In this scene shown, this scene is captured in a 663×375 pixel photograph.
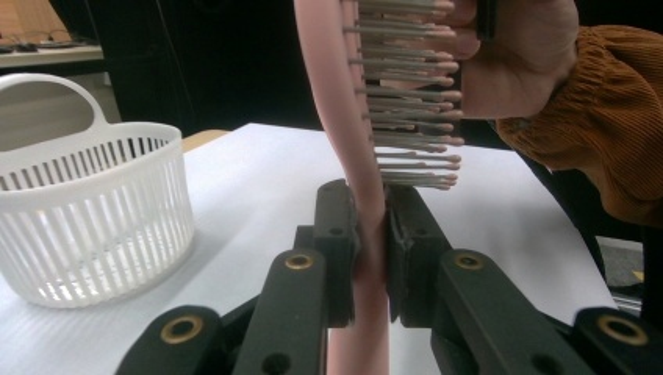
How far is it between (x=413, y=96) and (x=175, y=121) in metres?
1.484

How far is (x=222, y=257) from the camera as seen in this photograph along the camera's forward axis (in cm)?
27.9

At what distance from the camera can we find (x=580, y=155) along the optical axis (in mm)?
247

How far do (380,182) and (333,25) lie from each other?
40 millimetres

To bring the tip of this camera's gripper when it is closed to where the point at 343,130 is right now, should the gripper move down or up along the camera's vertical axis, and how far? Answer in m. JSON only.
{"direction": "up", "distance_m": 0.022}

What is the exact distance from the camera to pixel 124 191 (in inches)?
8.36

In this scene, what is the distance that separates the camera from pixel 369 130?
0.292ft

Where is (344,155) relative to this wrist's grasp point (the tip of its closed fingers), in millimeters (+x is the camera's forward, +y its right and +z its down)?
(-25, -6, -16)

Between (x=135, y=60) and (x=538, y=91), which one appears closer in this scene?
(x=538, y=91)

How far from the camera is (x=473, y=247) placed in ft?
0.976

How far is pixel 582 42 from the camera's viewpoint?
22.2cm

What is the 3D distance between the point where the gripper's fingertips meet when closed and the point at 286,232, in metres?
0.208

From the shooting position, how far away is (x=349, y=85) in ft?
0.269

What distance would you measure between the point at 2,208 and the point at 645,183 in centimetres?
39.5

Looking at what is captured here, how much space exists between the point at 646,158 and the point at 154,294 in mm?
351

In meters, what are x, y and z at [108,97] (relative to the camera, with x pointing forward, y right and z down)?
(1.402, -0.932, -0.375)

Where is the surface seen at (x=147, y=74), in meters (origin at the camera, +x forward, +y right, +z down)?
(1.266, -0.694, -0.426)

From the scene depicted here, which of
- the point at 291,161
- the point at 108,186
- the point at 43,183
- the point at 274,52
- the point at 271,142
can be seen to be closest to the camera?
the point at 108,186

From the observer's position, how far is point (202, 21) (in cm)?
133.3

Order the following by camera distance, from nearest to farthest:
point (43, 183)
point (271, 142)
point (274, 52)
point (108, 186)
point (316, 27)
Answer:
point (316, 27) → point (108, 186) → point (43, 183) → point (271, 142) → point (274, 52)

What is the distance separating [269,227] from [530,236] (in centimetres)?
24.5

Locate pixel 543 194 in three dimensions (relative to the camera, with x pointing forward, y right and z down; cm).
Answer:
(39.6, 24.7, 0.8)

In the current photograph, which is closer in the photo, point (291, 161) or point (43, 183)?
point (43, 183)

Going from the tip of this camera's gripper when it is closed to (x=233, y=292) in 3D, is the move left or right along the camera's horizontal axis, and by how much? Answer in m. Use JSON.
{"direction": "left", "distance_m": 0.080}

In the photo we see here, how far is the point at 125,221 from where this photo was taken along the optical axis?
218mm

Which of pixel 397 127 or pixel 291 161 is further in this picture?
pixel 291 161

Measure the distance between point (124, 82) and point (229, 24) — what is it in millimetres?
435
